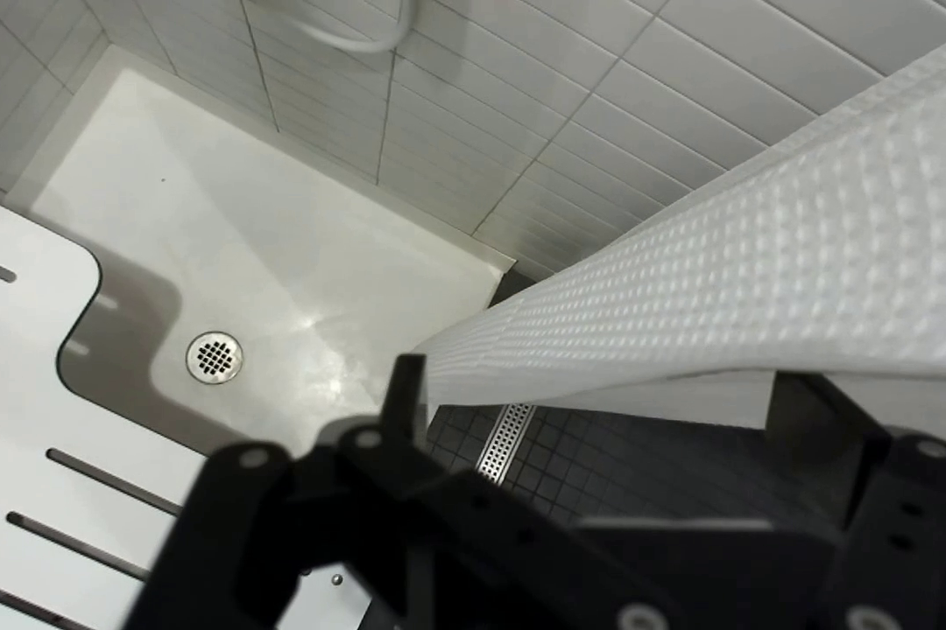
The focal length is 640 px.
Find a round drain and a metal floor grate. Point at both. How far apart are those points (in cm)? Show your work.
Round drain: pixel (214, 357), depth ≈ 151.2 cm
Metal floor grate: pixel (505, 443), depth ≈ 153.1 cm
Gap in the image plane ≈ 71.6 cm
Depth gap = 153.1 − 151.2 = 1.9 cm
Straight-line distance = √(gap in the image plane² + depth gap²) = √(71.6² + 1.9²) = 71.6 cm
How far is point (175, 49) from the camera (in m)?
1.277
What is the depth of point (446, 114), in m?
0.958
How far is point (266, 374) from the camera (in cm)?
153.0
